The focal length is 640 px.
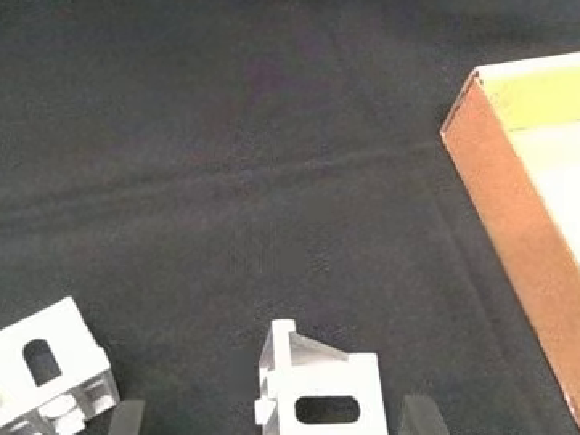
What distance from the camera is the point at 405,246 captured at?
244 millimetres

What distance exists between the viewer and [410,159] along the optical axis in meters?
0.264

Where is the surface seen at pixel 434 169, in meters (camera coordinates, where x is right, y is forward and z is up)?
(0.058, 0.264, 0.020)

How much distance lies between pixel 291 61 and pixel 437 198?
8.7cm

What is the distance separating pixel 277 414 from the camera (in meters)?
0.173

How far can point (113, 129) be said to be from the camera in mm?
248

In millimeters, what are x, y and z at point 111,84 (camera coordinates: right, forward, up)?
(-75, 258, 56)

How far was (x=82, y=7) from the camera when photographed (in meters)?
0.276

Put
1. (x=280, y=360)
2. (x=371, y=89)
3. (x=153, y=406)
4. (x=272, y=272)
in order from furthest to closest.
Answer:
(x=371, y=89) → (x=272, y=272) → (x=153, y=406) → (x=280, y=360)

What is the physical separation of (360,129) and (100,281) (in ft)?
0.405

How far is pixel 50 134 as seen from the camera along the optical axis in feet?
0.792

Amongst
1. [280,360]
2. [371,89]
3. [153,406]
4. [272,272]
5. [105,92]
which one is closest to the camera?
[280,360]

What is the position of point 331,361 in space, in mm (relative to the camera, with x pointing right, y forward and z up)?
(13, 209, -47)

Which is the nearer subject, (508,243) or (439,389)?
(439,389)

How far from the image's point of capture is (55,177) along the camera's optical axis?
233mm

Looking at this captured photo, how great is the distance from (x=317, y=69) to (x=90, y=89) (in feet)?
0.323

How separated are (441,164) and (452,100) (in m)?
0.036

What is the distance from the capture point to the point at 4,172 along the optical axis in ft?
0.755

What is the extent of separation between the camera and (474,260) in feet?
0.806

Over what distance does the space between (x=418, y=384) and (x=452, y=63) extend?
5.96 inches

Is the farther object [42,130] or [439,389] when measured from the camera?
[42,130]

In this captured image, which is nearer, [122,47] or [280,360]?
[280,360]
